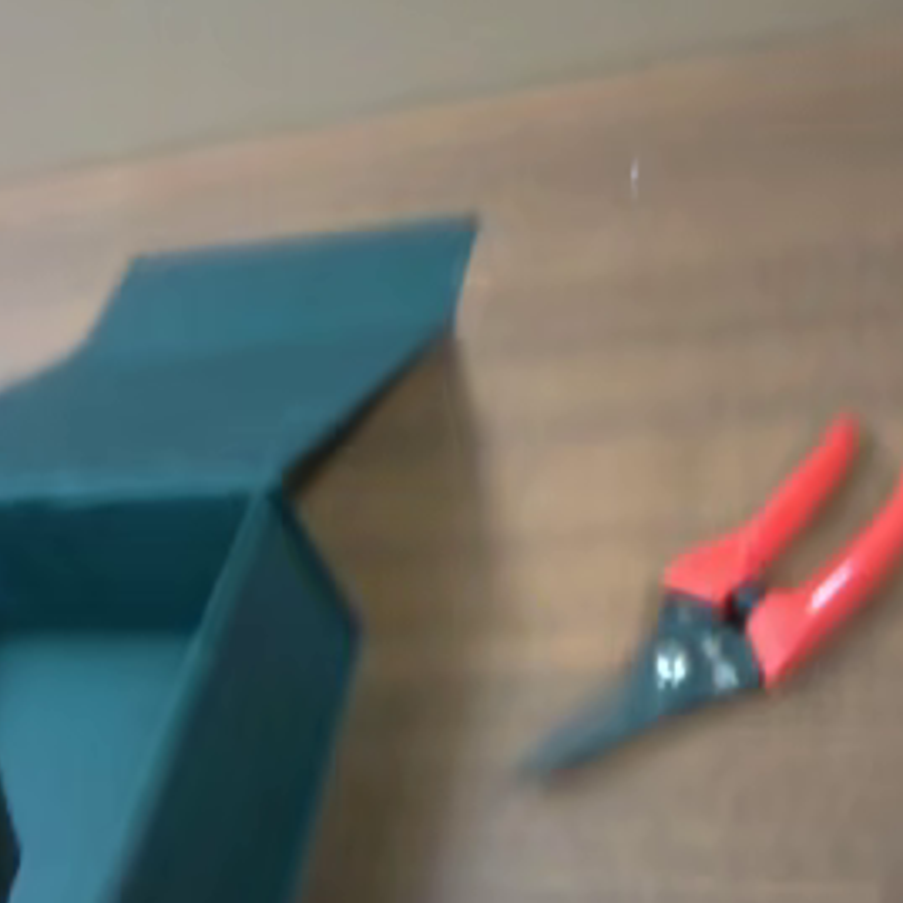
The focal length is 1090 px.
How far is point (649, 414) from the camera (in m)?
0.424
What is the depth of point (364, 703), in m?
0.361
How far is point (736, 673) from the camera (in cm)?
32.4
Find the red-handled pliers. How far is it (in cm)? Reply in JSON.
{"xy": [740, 629], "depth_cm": 33.7}
